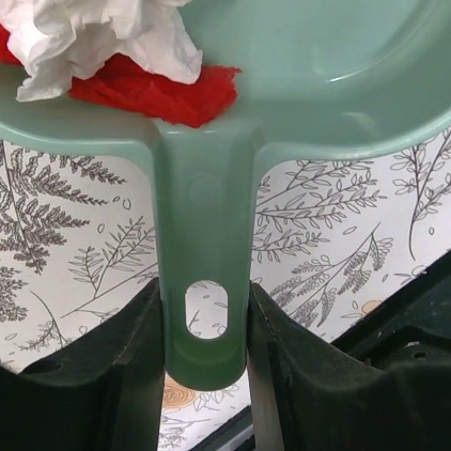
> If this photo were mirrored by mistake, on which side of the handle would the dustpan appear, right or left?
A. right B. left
B. left
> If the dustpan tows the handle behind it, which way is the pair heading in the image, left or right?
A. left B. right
B. right
